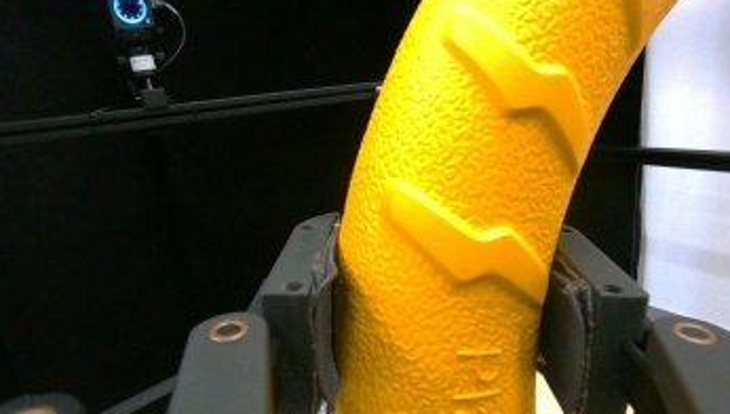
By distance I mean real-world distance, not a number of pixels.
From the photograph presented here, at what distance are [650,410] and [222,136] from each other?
3.659 ft

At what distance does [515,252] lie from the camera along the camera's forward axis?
0.075 meters

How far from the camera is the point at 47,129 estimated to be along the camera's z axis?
86.7cm

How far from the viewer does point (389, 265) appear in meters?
0.079

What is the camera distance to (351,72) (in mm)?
1195

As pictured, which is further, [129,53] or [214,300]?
[214,300]

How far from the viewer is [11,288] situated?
0.961m

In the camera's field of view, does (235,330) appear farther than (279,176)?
No

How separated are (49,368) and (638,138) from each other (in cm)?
156.7

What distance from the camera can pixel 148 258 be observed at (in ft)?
3.547

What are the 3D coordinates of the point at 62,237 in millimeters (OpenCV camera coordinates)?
(-628, 65, 988)

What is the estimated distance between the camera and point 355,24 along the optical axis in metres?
1.181

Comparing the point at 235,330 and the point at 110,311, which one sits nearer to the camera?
the point at 235,330

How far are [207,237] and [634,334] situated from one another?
45.12 inches

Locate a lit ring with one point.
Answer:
(129, 9)

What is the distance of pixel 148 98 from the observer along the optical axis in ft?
3.017

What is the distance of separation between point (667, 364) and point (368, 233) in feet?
0.165

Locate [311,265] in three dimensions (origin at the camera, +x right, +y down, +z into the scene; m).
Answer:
(-0.010, 0.011, 0.084)
